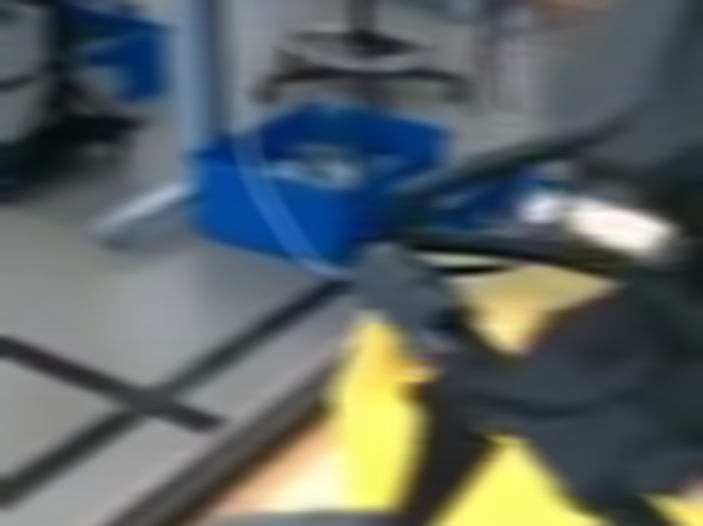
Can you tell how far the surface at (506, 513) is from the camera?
The camera is 0.51 meters from the surface at (506, 513).
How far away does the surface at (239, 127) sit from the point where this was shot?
About 3.41 meters.
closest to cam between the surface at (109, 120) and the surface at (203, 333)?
The surface at (203, 333) is closer.
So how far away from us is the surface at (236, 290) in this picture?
It's roughly 2.89 meters from the lens.
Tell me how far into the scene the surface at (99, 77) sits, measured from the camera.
Estimated at 3.65 meters.
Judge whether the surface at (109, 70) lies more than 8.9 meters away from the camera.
No.
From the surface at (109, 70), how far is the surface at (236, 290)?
Estimated: 1.10 meters.
